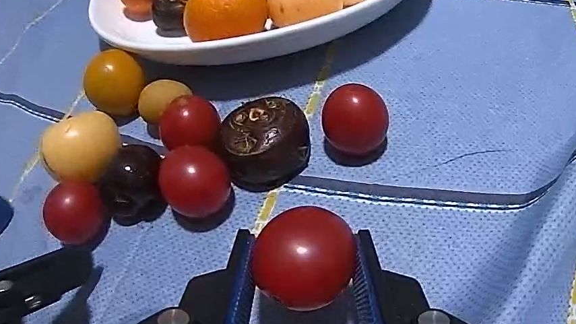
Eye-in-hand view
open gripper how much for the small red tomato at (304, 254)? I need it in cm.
around 2.7 centimetres
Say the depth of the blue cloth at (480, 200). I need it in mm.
around 160 millimetres
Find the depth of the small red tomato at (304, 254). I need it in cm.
around 10.3 centimetres
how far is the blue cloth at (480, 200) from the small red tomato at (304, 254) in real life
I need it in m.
around 0.092 metres
